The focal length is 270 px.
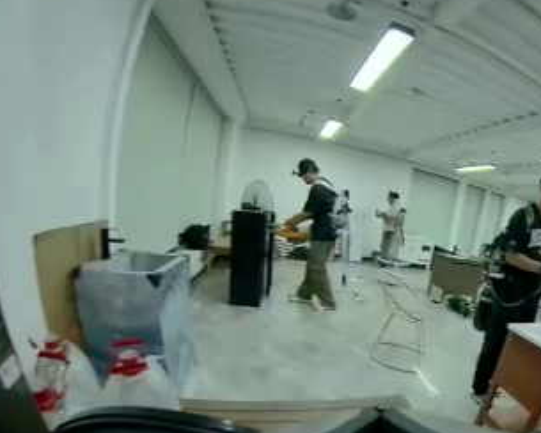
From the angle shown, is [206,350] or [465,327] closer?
[206,350]

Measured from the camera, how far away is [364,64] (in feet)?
7.726

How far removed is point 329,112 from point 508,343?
16.282 ft

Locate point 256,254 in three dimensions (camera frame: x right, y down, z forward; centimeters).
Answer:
(-16.3, 41.4, 306.0)

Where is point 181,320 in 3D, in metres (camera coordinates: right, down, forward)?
(-0.593, 0.628, 1.708)

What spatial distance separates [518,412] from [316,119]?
5593 mm

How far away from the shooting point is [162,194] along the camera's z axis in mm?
3221

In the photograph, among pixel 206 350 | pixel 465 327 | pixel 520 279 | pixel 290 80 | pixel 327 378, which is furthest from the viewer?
pixel 290 80

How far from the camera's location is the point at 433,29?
1.652m

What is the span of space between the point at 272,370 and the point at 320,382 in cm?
38.2

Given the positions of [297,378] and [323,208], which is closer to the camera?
[297,378]

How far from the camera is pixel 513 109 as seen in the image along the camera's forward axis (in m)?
2.477

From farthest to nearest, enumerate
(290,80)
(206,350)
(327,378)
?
1. (290,80)
2. (206,350)
3. (327,378)

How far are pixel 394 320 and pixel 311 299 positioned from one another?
110.5 centimetres

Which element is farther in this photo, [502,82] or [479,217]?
[479,217]

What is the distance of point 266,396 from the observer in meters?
1.556

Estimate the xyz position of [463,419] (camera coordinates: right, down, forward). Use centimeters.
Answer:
(115.9, 131.4, 109.1)

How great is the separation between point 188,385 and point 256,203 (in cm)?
269.5

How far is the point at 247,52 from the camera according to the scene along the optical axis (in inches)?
135.16

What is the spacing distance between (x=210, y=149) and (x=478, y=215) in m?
5.274

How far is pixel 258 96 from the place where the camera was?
5.061 metres

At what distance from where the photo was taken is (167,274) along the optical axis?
151.4cm

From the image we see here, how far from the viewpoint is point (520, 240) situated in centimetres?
115.5
